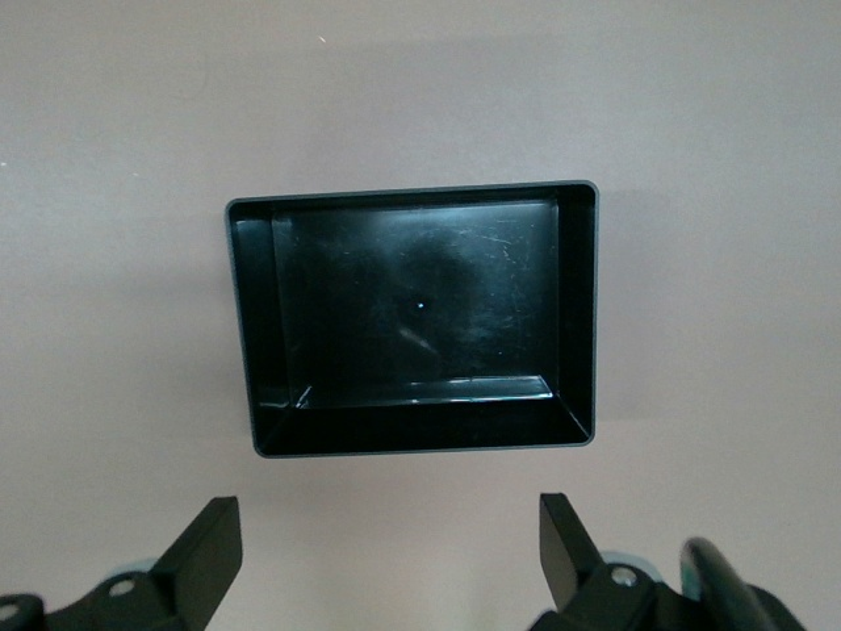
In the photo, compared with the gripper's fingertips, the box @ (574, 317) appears higher.
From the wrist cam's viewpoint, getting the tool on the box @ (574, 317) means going up.
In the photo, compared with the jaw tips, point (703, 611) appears lower.
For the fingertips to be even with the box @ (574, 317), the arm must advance 35.2 cm.
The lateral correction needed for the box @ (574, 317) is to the right.
